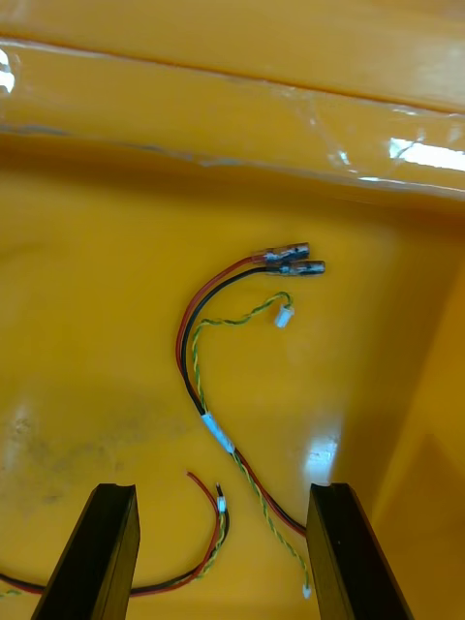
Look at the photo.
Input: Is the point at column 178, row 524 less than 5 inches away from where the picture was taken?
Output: No.
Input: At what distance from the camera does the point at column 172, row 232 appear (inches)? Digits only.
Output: 5.7
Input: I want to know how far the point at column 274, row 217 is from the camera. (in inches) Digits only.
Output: 5.7
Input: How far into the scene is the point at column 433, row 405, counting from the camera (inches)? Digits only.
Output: 6.4
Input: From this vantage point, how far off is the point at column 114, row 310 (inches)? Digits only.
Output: 6.1
